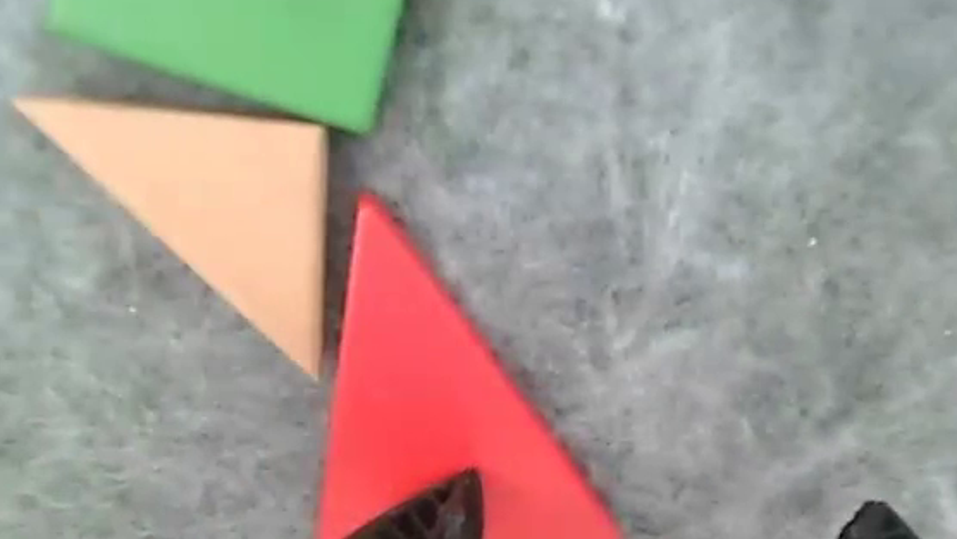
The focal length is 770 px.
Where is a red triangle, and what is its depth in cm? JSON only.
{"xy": [420, 412], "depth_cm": 11.5}
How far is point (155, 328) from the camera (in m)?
0.108
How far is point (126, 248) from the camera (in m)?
0.104
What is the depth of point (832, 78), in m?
0.104
